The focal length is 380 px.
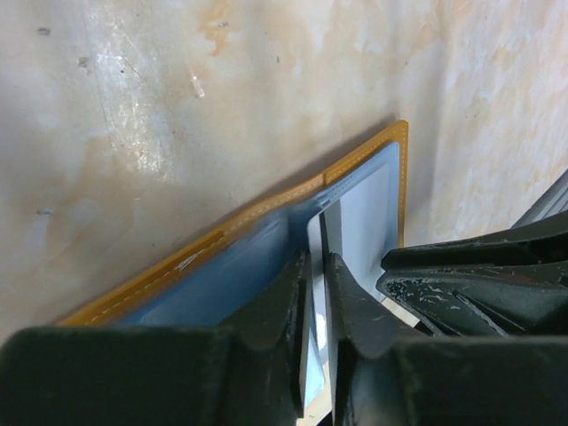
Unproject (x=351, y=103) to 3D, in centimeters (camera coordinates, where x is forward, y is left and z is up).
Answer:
(15.2, -2.7, 4.4)

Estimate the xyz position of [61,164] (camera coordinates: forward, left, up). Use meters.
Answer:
(0.092, 0.051, 0.011)

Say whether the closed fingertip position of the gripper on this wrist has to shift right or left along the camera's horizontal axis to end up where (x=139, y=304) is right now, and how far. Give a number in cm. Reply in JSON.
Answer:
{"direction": "left", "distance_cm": 5.5}

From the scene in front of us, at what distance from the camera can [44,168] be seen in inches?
3.56

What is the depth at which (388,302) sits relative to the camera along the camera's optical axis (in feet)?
0.737

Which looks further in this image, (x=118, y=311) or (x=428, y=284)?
(x=428, y=284)

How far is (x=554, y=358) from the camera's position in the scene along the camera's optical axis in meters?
0.030

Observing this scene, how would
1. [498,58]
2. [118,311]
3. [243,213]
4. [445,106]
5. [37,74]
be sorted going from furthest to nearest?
[498,58]
[445,106]
[243,213]
[118,311]
[37,74]

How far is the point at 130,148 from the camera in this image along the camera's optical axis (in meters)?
0.101

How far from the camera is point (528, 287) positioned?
14.4 centimetres

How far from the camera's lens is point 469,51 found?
0.667 feet

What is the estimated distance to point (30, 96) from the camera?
84mm

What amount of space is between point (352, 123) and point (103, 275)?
106mm

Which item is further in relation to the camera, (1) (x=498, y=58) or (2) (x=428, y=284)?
(1) (x=498, y=58)

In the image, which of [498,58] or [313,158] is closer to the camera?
[313,158]

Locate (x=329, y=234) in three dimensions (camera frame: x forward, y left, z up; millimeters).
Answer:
(159, -19, -9)

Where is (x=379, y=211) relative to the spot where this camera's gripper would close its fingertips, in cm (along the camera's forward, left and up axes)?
(3.2, -3.3, 2.0)

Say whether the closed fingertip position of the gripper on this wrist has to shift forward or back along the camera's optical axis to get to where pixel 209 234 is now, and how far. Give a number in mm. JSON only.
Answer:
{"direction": "back", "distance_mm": 23}

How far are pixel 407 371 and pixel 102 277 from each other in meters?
0.093

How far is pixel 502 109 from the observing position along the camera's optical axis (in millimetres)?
260

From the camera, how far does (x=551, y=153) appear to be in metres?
0.392

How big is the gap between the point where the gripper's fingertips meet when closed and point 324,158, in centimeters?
4.1

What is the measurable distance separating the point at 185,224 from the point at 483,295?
0.421ft

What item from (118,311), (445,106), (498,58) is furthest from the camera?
(498,58)

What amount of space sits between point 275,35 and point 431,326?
14.7 centimetres

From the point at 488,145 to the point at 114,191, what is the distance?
0.825ft
